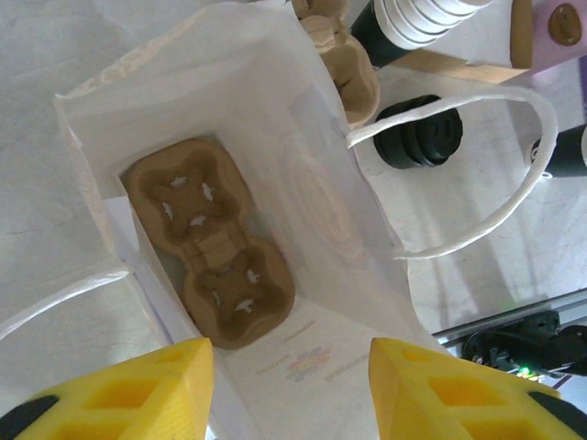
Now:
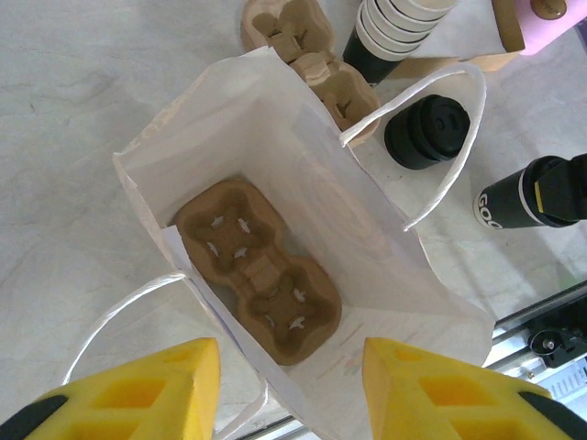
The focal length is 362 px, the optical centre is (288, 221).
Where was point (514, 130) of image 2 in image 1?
[497, 149]
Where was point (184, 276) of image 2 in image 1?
[127, 273]
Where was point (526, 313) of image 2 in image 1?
[464, 328]
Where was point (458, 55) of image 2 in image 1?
[467, 59]
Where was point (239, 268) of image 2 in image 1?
[194, 239]
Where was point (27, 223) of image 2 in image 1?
out of view
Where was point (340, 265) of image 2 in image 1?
[303, 258]
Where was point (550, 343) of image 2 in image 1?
[479, 359]
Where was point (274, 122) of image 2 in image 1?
[269, 92]
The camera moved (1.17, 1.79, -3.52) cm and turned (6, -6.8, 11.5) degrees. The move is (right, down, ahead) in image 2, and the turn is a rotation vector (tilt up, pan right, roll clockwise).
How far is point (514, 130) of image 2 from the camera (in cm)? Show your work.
Same point in image 1: (497, 149)
Lens distortion: small
Without the rotation = (497, 149) rotated by (-6, 6.8, -11.5) degrees = (537, 137)
Shift in x = 537 - 514 = 23 px
Pixels from centre = 537 - 288 = 249 px
Depth = (focal length × move right - pixels from centre × move ahead) / shift = (362 × 1.17 - 249 × (-3.52)) / 23 = (423.54 - (-876.48)) / 23 = 1300.02 / 23 = 56.5 cm
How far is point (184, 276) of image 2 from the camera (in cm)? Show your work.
Same point in image 1: (127, 273)
Lens distortion: small
Without the rotation = (127, 273) rotated by (-6, 6.8, -11.5) degrees = (189, 336)
Shift in y = 336 - 276 = 60 px
Pixels from centre = 336 - 221 = 115 px
Depth = (focal length × move down - pixels from centre × move ahead) / shift = (362 × 1.79 - 115 × (-3.52)) / 60 = (647.98 - (-404.8)) / 60 = 1052.78 / 60 = 17.5 cm
